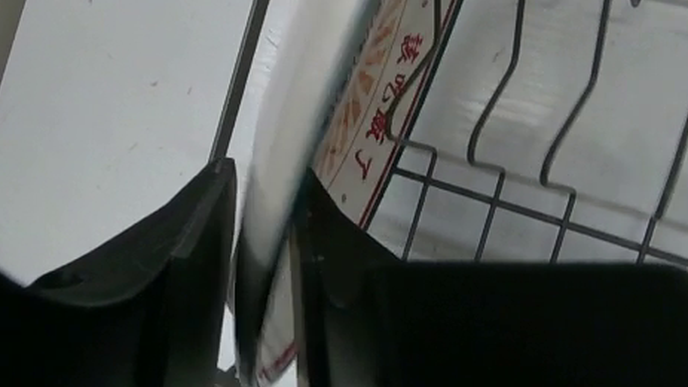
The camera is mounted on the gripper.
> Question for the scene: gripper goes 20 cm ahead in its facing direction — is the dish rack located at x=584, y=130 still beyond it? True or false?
False
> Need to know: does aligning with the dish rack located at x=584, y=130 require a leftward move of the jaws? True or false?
False
